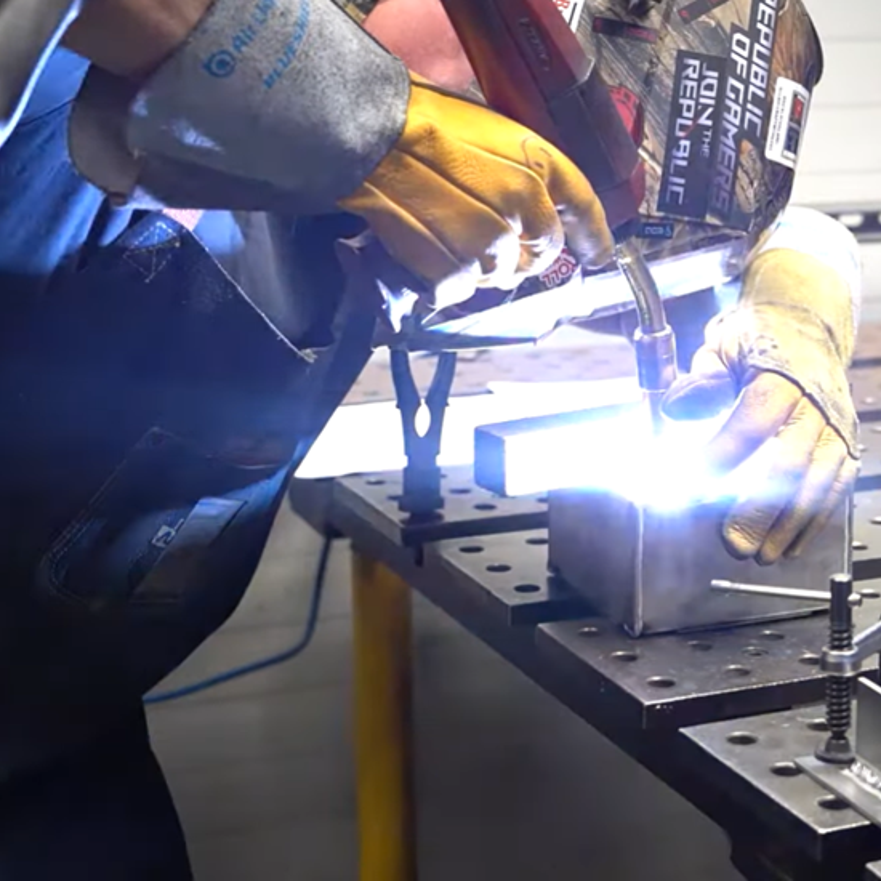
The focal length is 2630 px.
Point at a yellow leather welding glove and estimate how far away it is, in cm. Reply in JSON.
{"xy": [780, 399], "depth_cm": 202.5}
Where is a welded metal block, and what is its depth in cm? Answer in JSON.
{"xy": [675, 563], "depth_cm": 194.5}
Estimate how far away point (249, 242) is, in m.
1.945
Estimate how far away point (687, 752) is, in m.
1.800
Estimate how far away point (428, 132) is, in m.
1.743
